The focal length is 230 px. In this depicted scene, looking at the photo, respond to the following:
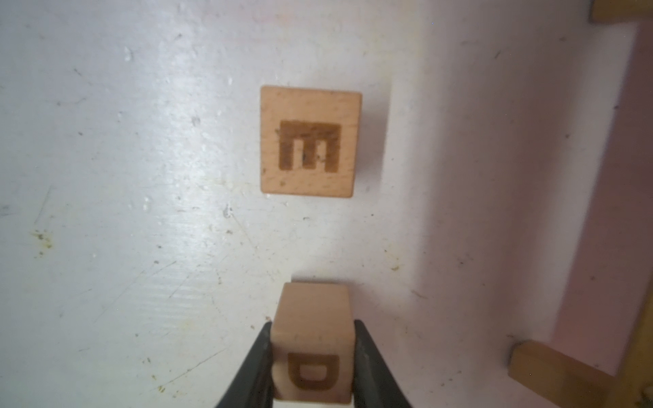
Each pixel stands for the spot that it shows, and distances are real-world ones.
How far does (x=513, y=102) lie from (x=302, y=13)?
94mm

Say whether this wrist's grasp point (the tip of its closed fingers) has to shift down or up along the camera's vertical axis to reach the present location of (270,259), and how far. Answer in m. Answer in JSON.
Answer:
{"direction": "up", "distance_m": 0.025}

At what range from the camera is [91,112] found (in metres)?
0.095

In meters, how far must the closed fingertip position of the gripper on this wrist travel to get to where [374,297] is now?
0.037

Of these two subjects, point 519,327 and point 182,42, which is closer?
point 182,42

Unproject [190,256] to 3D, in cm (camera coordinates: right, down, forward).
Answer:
(-6.1, 2.4, 11.0)

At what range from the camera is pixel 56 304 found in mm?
115

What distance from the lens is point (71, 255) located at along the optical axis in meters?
0.109

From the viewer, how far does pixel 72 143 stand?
0.319 ft

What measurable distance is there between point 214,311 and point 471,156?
142mm

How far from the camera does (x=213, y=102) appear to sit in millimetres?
95

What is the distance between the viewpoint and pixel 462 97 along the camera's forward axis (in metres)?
0.096

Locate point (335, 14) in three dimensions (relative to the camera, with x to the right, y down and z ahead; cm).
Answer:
(0.7, -6.9, 8.9)

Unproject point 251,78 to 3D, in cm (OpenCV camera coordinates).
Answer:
(-2.6, -4.8, 9.3)

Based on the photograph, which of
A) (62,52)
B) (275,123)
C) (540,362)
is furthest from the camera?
(540,362)

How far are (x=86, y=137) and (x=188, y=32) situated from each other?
0.199 ft

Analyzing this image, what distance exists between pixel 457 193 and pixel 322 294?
0.247 feet

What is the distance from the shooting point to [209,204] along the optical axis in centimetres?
10.4

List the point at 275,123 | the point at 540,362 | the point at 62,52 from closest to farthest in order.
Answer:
the point at 275,123 < the point at 62,52 < the point at 540,362

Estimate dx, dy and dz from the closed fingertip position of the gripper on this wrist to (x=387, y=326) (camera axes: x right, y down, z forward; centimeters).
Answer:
(3.7, 1.0, 2.6)

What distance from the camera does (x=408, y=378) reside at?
12.9 cm

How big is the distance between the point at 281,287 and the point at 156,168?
77mm

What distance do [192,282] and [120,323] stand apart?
46mm

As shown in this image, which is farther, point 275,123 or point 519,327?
point 519,327

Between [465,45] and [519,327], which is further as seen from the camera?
[519,327]

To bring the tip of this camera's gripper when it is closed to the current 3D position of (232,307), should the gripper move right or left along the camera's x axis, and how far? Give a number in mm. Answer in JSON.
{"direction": "left", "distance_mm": 44}

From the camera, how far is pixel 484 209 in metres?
0.107
